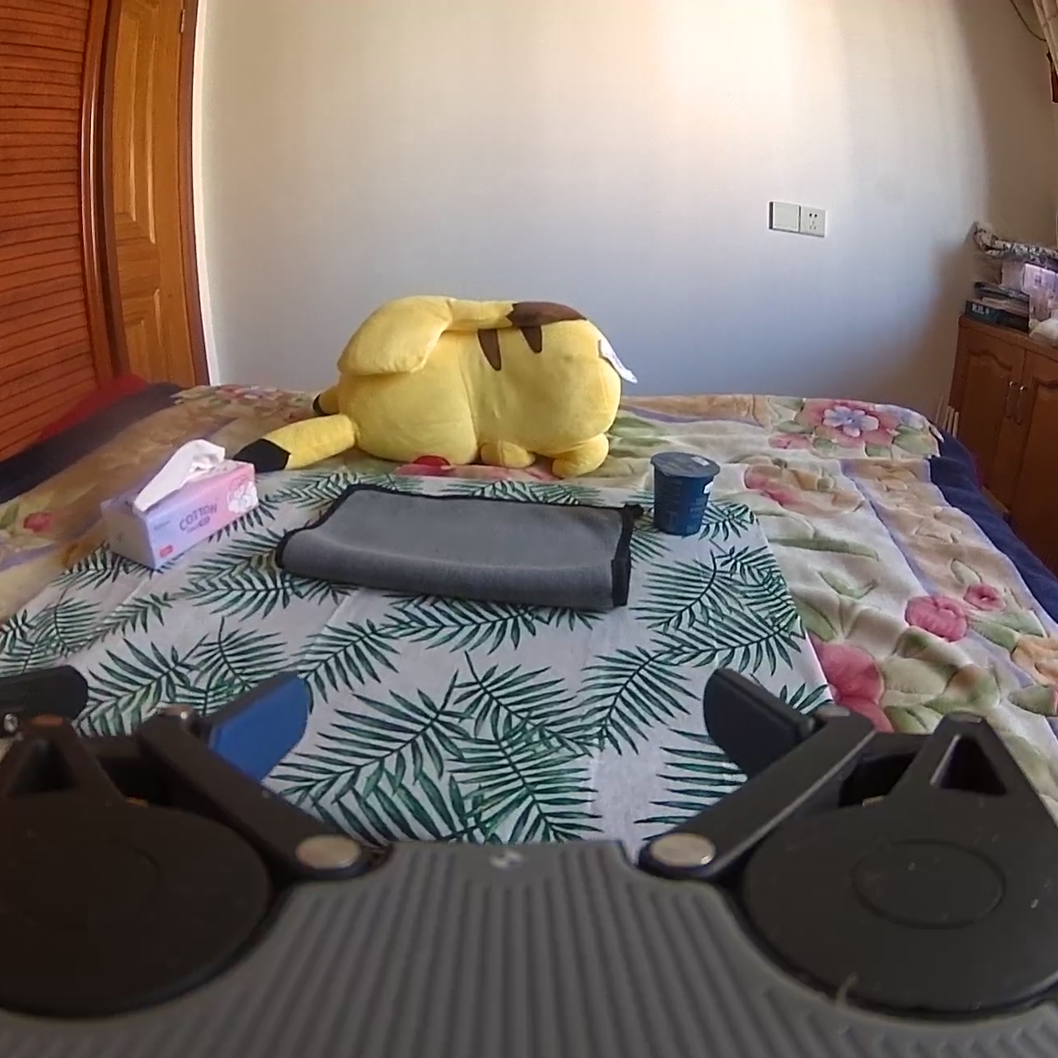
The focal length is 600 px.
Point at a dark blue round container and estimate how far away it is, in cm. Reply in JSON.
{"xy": [684, 475], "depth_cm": 54.5}
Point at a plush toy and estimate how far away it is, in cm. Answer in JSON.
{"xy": [503, 383], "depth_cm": 75.8}
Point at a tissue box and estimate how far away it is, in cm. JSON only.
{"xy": [181, 519], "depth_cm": 52.2}
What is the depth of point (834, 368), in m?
1.581
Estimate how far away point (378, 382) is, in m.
0.749
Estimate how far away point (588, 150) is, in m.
1.450
